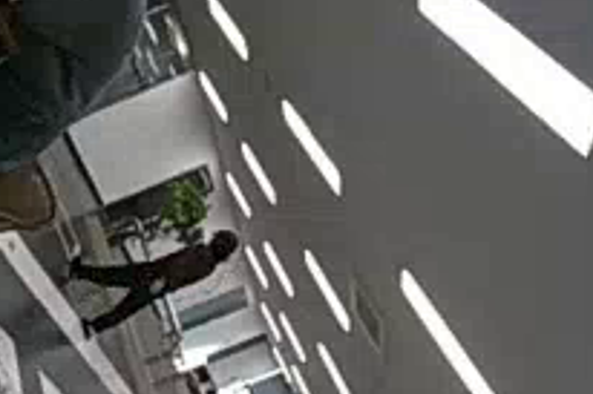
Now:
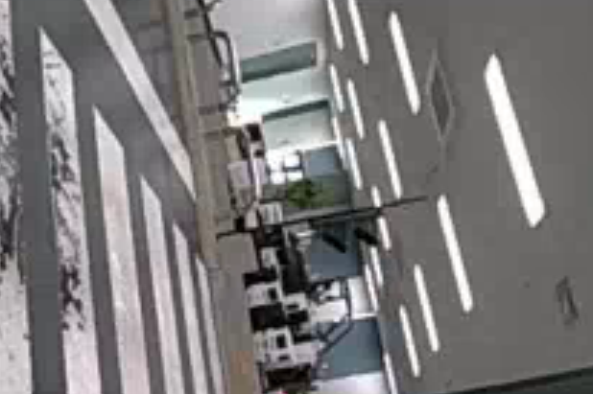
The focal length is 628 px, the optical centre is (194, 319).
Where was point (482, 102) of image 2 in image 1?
[405, 310]
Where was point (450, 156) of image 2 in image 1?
[390, 364]
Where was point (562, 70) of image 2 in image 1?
[468, 272]
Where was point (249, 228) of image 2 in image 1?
out of view
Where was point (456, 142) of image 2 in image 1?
[392, 350]
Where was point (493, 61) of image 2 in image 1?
[405, 274]
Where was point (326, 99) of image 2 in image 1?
[263, 333]
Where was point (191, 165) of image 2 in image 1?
out of view
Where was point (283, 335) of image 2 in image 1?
out of view
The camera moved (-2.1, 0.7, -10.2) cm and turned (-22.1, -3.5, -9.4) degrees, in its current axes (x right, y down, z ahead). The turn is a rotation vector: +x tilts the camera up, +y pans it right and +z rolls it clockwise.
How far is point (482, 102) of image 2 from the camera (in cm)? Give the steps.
Same point in image 1: (405, 310)
Lens distortion: small
Corrected for the turn = (405, 310) rotated by (22.1, 3.5, 9.4) degrees = (486, 95)
Shift in y = 95 - 102 = -7 px, too small to triangulate
Estimated depth ≈ 492.0 cm
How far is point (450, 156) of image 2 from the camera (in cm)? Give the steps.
Same point in image 1: (390, 364)
Lens distortion: small
Corrected for the turn = (390, 364) rotated by (22.1, 3.5, 9.4) degrees = (452, 152)
Shift in y = 152 - 156 = -4 px, too small to triangulate
Estimated depth ≈ 612.3 cm
